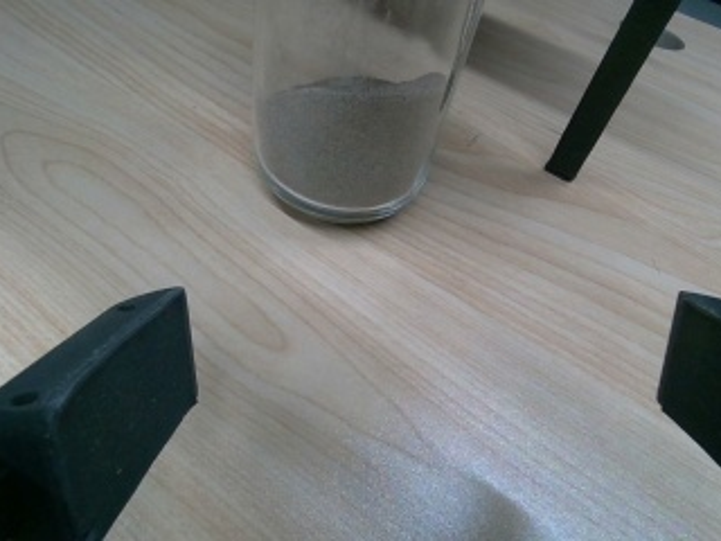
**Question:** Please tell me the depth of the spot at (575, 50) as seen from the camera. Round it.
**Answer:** Around 26 centimetres.

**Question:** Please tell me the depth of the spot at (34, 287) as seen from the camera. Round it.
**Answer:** Around 12 centimetres.

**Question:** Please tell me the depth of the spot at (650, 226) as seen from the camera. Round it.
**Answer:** Around 18 centimetres.

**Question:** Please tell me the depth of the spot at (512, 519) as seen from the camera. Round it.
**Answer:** Around 10 centimetres.

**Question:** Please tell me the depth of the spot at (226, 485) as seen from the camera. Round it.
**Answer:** Around 10 centimetres.

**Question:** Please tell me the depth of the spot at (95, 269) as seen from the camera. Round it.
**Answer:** Around 13 centimetres.

